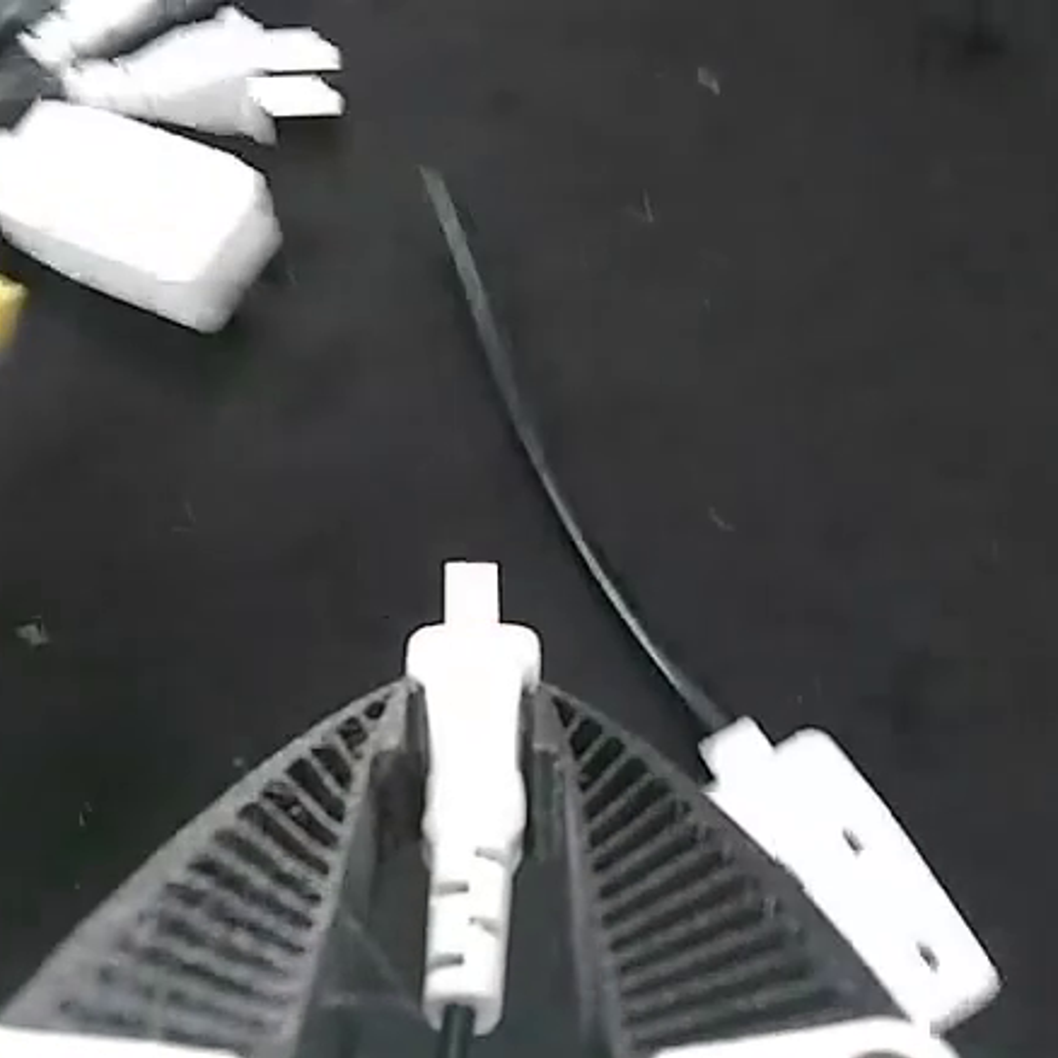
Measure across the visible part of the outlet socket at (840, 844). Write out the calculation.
Actual span ≈ 6.5 cm
Edge pixels: (733, 725), (983, 1004)
Span in pixels = √((983 - 733)² + (1004 - 725)²) = 375 px
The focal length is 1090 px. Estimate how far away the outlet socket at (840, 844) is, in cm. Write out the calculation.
Distance = focal length × actual span / span in pixels = 1090 × 6.5 / 375 = 18.9 cm
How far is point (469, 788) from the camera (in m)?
0.121
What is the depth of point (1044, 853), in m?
0.204
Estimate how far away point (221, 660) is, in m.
0.206
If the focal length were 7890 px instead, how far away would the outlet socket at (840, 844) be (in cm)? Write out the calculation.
Distance = focal length × actual span / span in pixels = 7890 × 6.5 / 375 = 136.8 cm
